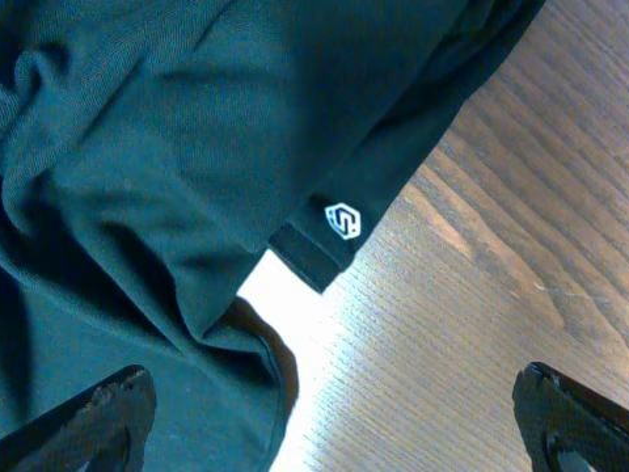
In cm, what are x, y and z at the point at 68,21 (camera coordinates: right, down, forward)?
(-9.1, -8.0, 16.2)

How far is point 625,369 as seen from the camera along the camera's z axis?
0.693ft

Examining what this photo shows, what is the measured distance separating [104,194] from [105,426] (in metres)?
0.143

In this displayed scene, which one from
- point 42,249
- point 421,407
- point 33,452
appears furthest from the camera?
point 421,407

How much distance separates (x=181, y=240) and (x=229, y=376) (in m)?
0.068

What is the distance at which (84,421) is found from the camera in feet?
0.239

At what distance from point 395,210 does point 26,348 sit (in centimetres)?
19.3

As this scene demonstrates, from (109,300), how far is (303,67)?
0.137 metres

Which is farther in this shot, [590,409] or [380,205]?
[380,205]

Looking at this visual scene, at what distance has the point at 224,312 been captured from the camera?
21.6 cm

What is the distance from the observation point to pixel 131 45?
16.0cm

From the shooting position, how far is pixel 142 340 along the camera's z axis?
8.07 inches

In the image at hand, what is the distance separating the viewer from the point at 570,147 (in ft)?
0.633

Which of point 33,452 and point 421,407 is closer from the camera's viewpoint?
point 33,452

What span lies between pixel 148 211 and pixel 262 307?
71mm

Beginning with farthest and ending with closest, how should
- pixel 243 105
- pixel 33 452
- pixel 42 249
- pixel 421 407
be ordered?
pixel 421 407, pixel 42 249, pixel 243 105, pixel 33 452

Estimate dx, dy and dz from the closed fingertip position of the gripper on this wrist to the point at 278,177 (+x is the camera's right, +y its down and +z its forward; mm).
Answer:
(-18, -58, 79)

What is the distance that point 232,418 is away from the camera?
0.722 ft

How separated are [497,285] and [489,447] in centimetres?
9.2

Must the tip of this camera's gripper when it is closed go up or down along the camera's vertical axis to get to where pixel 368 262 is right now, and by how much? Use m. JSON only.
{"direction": "up", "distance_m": 0.021}

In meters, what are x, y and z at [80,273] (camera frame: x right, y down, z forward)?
(-0.107, 0.017, 0.200)

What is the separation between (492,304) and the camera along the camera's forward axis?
209 millimetres

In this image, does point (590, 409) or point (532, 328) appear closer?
point (590, 409)

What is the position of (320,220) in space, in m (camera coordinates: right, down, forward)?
(0.003, -0.007, 0.191)

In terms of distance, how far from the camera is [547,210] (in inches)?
7.83

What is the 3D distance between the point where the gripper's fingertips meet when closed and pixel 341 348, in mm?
125

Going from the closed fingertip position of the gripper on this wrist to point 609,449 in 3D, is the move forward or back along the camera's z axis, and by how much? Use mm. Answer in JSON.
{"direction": "back", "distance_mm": 33}
